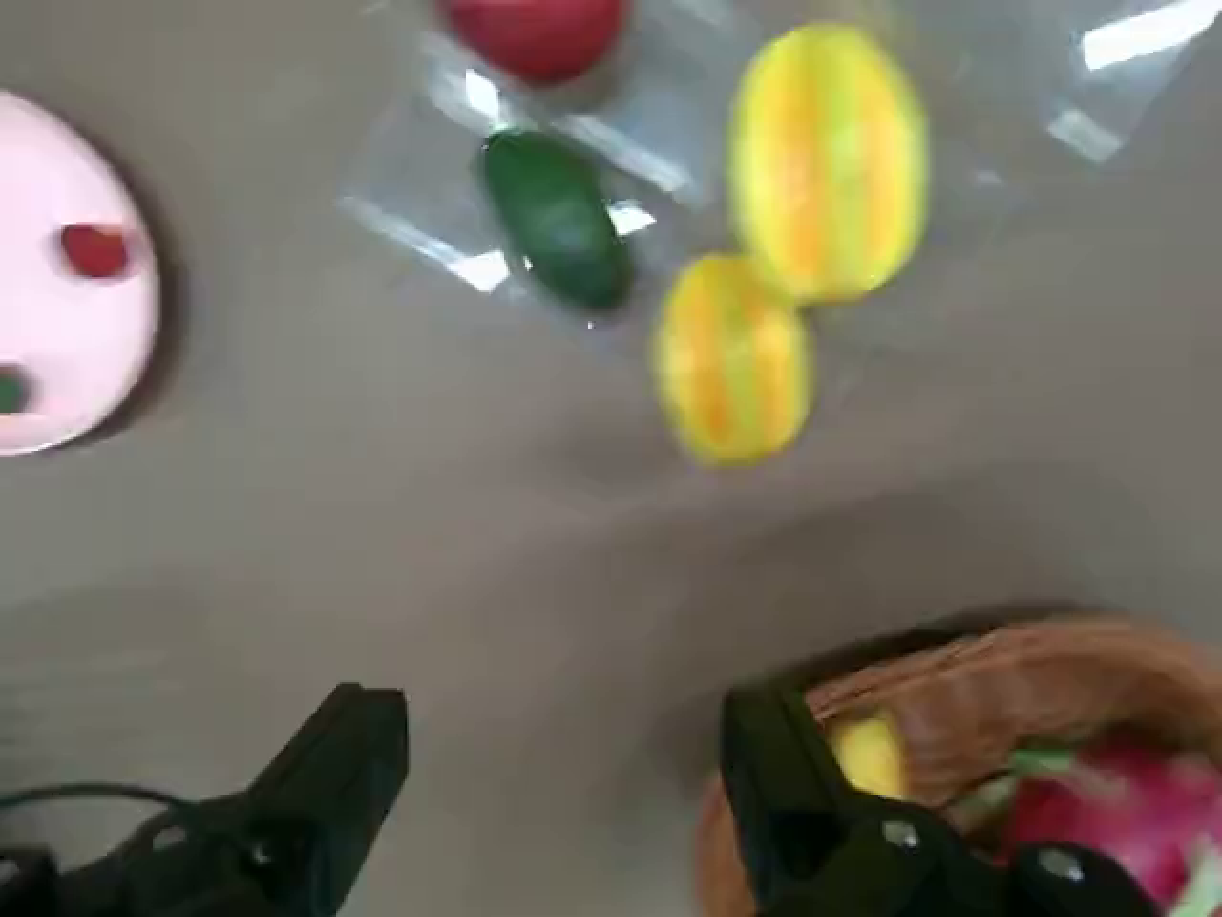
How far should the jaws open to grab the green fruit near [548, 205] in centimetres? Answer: Maybe 4.7 cm.
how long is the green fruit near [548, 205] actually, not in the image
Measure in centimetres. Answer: Estimated 8.9 cm.
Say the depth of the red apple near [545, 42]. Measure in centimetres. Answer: 25.9 cm or so.
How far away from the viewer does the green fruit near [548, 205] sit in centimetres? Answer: About 33.5 cm from the camera.
